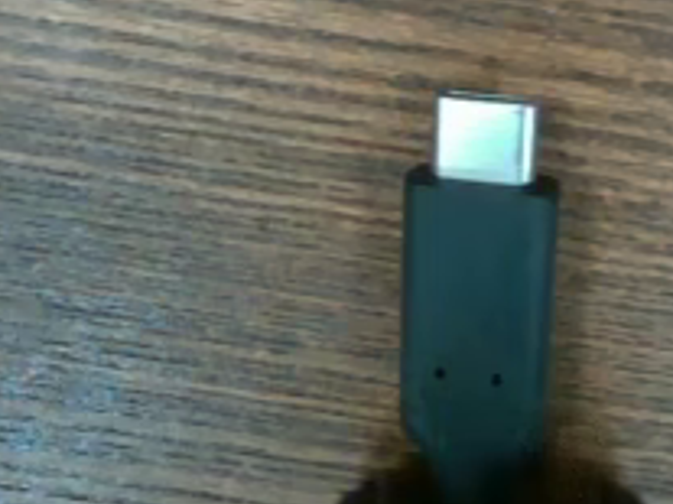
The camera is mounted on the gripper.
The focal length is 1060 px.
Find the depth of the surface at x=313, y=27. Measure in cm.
Roughly 8.3 centimetres from the viewpoint.
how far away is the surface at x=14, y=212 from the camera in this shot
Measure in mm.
The camera is 93 millimetres from the surface at x=14, y=212.
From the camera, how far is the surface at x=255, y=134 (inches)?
It's 3.4 inches away.
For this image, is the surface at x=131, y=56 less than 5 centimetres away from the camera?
No.
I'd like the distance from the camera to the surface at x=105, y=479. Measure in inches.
Around 4.0 inches.
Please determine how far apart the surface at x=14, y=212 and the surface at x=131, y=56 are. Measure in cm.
Looks like 1.7 centimetres.
